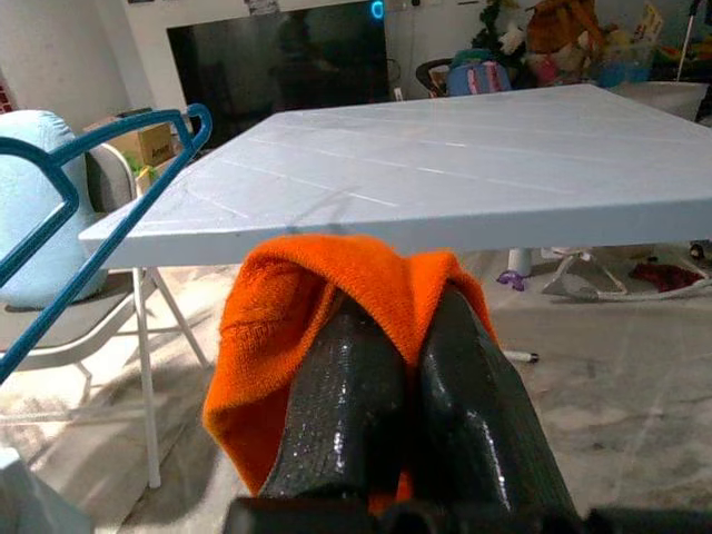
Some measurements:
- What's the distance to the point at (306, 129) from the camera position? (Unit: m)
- I'd say 0.869 meters.
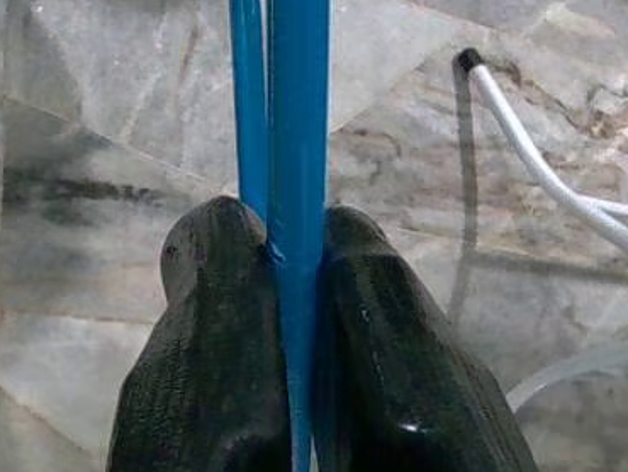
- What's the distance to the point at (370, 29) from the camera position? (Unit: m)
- I'd say 0.889 meters.
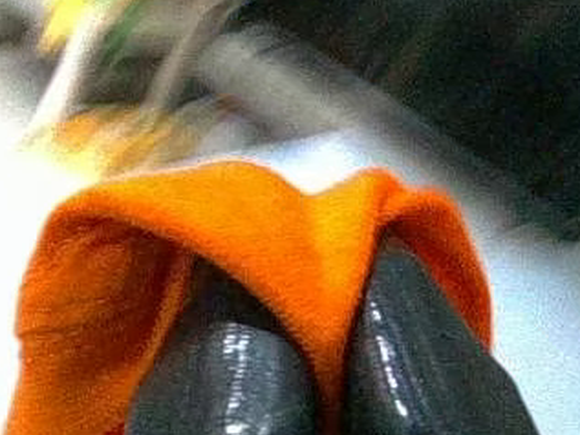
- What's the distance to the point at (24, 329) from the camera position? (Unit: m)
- I'd say 0.087 meters.
